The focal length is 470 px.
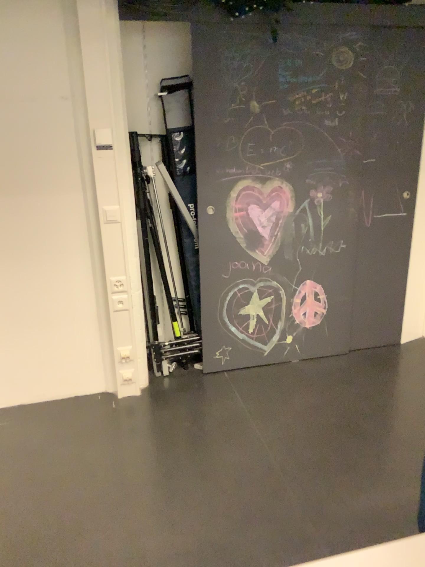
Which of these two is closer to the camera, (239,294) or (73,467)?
(73,467)

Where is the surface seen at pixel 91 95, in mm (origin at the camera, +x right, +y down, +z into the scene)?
(-603, -908, 2338)

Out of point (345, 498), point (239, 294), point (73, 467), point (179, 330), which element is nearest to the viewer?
point (345, 498)

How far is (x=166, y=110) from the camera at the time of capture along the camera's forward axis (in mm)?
2750

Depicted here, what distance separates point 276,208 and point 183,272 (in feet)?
2.30

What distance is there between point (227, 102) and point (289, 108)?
364mm

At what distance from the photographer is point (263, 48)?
2504 millimetres

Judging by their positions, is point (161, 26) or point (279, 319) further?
point (279, 319)

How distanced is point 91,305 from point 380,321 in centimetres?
196

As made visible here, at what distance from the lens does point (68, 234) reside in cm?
253

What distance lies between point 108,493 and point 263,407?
0.97 m

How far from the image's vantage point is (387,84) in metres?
2.75

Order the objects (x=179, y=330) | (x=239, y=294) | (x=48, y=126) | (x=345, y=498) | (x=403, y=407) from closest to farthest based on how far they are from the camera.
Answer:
(x=345, y=498)
(x=48, y=126)
(x=403, y=407)
(x=239, y=294)
(x=179, y=330)

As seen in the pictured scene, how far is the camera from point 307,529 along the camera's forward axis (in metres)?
1.83

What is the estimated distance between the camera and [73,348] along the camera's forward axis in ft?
8.94

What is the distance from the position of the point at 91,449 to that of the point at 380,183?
89.6 inches

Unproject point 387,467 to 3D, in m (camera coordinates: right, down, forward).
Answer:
(0.80, 0.86, 2.13)

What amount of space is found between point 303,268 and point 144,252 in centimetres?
101

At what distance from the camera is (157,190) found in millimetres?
2895

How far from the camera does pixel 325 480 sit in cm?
207

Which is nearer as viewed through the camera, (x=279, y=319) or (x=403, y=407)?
(x=403, y=407)

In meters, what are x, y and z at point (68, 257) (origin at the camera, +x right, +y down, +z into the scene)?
(-0.78, -0.11, 2.57)

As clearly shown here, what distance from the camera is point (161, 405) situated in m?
2.68
